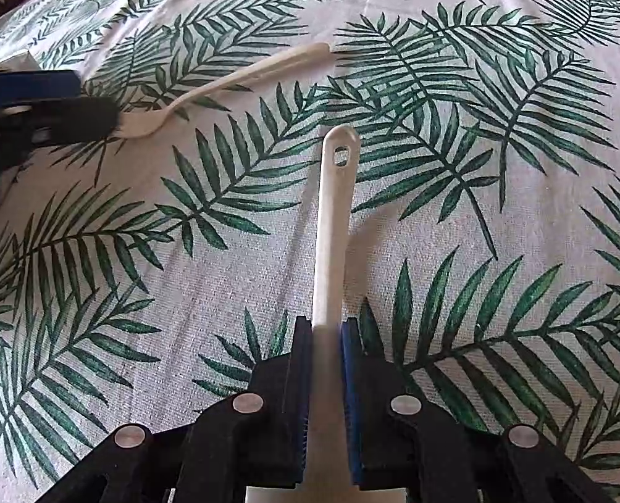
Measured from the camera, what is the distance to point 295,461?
70 millimetres

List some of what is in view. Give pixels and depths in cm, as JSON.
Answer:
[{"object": "ladle", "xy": [331, 241], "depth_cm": 13.9}]

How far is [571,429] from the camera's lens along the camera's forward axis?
0.327ft

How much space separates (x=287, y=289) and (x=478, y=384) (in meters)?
0.078

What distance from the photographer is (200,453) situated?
64 mm

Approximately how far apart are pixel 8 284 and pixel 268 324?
16.5cm

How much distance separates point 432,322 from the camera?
0.128 meters

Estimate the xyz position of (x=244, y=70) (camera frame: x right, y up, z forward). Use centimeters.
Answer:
(-3.9, 10.4, 20.0)

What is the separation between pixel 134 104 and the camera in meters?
0.218

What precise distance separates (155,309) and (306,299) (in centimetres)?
6.4

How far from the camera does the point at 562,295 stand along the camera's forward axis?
12.2cm

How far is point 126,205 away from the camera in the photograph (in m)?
0.178

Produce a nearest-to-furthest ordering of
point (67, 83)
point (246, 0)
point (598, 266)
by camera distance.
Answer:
point (598, 266) < point (67, 83) < point (246, 0)

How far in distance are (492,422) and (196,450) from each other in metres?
0.096

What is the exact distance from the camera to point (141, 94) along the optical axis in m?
0.222

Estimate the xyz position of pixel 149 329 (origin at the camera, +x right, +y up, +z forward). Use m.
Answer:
(-0.066, -0.032, 0.145)

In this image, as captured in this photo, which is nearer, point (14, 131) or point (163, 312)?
point (14, 131)

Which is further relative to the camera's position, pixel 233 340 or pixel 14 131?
pixel 233 340
